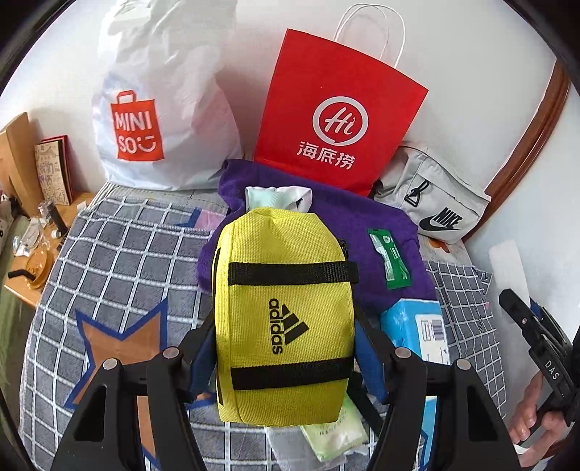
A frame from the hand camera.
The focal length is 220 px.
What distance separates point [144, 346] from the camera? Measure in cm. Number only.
18.9
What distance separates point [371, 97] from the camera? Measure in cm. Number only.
24.7
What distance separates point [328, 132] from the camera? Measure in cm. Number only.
30.2
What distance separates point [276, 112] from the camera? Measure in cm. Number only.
28.1
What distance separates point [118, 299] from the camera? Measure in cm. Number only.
20.6
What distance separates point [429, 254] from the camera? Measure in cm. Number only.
42.6
